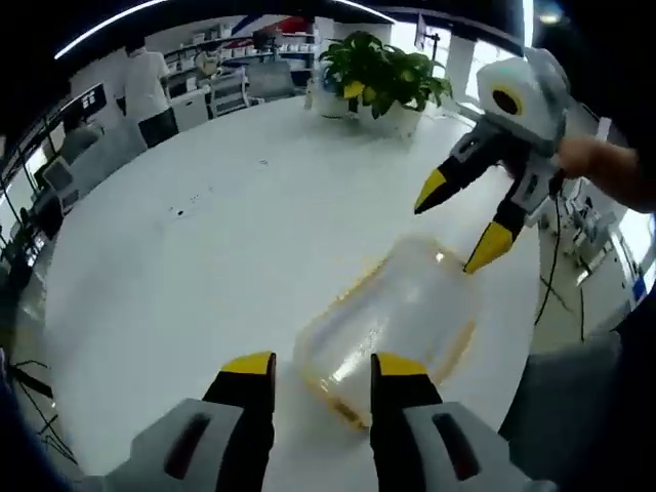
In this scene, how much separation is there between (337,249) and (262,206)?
0.494 ft

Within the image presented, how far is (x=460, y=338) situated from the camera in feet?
0.703

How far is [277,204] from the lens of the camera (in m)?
0.352

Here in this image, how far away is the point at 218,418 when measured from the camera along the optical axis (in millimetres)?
46

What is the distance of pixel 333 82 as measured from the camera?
0.551 meters

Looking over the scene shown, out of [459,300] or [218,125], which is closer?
[459,300]

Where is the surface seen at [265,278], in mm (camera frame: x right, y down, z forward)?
(-74, 31, 264)

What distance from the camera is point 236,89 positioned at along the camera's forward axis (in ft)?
7.222

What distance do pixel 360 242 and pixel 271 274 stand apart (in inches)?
5.11

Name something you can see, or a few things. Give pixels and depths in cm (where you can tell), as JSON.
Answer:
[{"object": "white round table", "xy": [205, 236], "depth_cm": 30.5}, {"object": "potted plant", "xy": [379, 73], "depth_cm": 40.0}, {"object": "clear plastic container", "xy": [396, 323]}]

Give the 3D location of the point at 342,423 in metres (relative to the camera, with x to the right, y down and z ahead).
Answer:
(0.017, 0.165, 0.162)

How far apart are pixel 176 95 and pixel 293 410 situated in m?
4.617

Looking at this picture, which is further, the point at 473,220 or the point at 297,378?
the point at 473,220

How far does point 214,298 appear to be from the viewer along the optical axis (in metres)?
0.243

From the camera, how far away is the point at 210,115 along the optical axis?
86.71 inches

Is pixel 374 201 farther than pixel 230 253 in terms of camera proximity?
Yes

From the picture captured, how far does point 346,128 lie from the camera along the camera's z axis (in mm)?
594

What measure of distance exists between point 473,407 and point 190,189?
0.605 m
